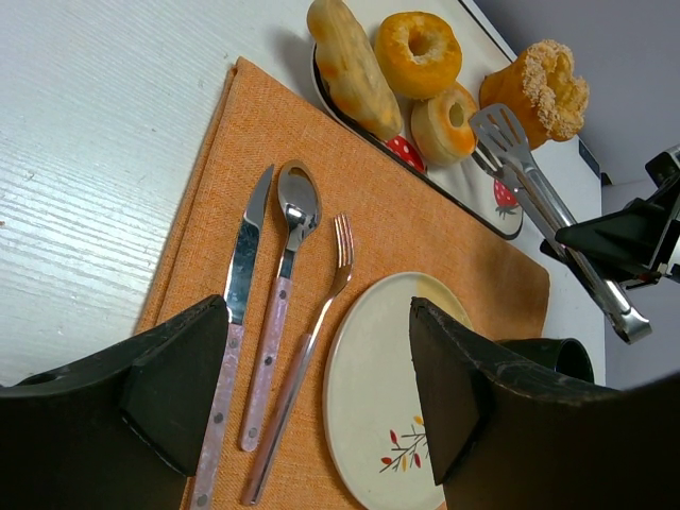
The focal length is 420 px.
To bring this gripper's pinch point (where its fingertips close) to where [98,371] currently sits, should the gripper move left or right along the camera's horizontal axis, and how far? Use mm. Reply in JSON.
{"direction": "left", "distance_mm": 39}

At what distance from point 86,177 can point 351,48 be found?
0.208 metres

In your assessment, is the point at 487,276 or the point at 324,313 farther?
the point at 487,276

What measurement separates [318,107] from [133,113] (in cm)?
15.3

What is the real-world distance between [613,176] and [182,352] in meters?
1.006

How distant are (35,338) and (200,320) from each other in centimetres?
14.9

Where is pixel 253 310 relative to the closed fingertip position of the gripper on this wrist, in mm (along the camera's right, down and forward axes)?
(-48, 19, 135)

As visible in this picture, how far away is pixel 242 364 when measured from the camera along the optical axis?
0.275m

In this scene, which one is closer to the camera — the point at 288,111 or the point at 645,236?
the point at 288,111

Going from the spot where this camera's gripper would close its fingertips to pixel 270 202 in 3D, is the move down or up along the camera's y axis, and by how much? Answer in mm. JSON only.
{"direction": "up", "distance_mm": 58}

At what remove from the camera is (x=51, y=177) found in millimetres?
225

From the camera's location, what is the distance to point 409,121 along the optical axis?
0.433 m

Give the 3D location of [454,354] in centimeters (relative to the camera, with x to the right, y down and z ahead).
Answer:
(2.8, 2.2, 9.4)

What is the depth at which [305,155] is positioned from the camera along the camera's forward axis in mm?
334

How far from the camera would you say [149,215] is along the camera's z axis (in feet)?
0.839

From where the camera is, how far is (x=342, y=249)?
0.336 metres

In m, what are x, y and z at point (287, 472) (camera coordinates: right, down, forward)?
(-0.031, 0.148, 0.287)

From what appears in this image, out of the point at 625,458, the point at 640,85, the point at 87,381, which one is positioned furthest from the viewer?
the point at 640,85

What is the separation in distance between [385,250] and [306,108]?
138mm

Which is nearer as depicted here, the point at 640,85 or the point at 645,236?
the point at 645,236

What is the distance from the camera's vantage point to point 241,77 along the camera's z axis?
0.292m

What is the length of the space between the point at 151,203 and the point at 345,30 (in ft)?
0.627

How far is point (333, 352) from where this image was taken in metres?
0.313

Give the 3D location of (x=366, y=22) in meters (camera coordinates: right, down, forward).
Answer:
(0.034, -0.232, 0.407)

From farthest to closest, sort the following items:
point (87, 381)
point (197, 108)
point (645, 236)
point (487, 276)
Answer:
point (487, 276)
point (645, 236)
point (197, 108)
point (87, 381)

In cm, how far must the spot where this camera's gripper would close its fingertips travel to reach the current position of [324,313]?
16.7

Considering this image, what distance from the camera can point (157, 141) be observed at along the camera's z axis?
0.265 m
